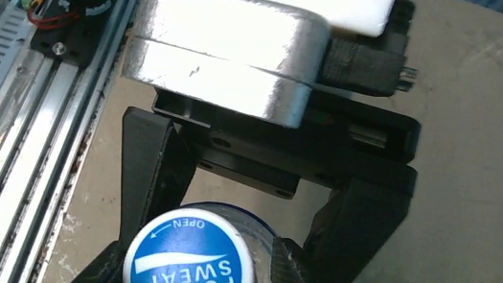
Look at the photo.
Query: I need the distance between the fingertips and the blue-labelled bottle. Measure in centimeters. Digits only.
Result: 1.8
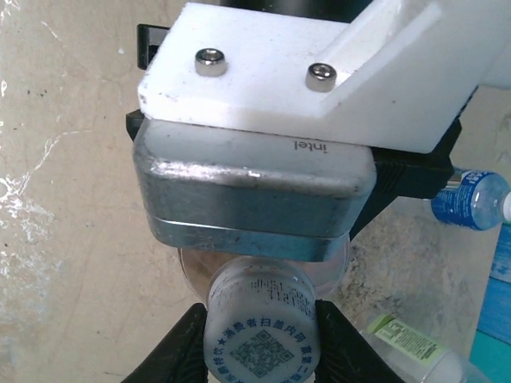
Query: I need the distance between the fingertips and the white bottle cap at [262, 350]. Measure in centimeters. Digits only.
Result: 1.4
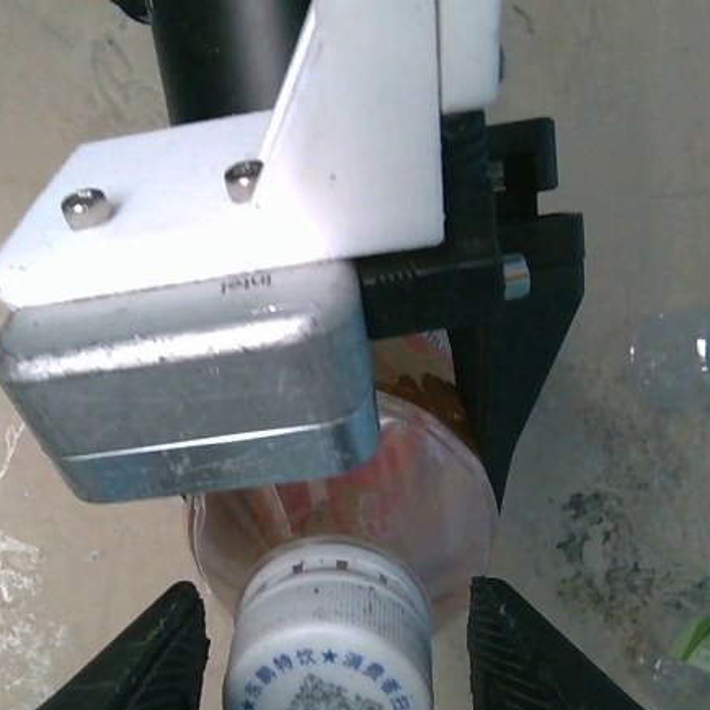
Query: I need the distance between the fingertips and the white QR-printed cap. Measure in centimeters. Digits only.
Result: 1.1
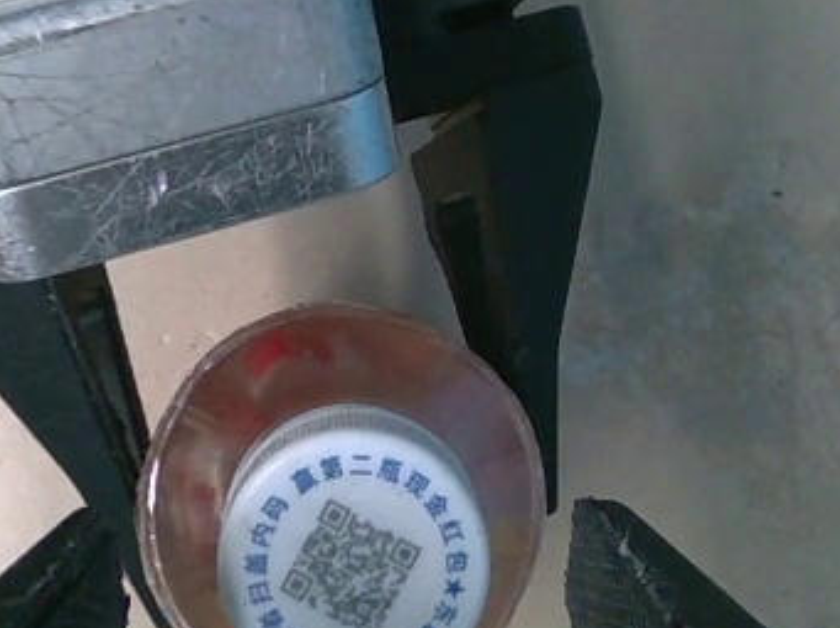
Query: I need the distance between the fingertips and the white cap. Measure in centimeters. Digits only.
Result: 2.2
